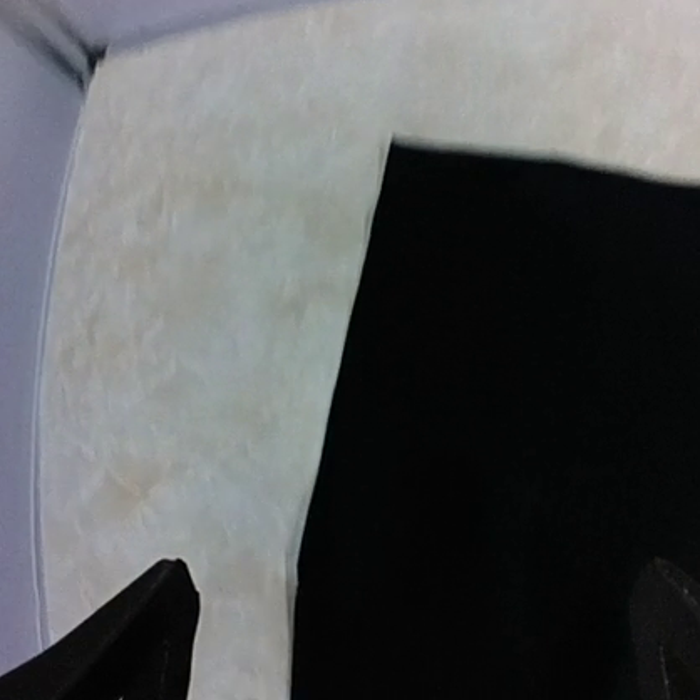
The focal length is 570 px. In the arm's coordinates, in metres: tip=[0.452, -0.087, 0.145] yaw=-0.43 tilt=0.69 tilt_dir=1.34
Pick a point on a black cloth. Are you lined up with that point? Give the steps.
Black cloth: pixel (566, 407)
Going straight down, the gripper lands at: (465, 510)
Gap right in the image ~ 0.044 m
Gap up in the image ~ 0.043 m
Image right, in the arm's axes = (cos(yaw), sin(yaw)) = (cos(-0.43), sin(-0.43)) = (0.909, -0.417)
Image up, in the arm's axes = (-sin(yaw), cos(yaw)) = (0.417, 0.909)
Move = gap right * image right + gap up * image up = 0.044 * (0.909, -0.417) + 0.043 * (0.417, 0.909) = (0.058, 0.021) m
Goal = tip + move = (0.452, -0.087) + (0.058, 0.021) = (0.510, -0.066) m
Distance to move = sqrt(0.058**2 + 0.021**2) = 0.062 m
Lined up (within 0.02 m)? 0.062 >= 0.02, so no
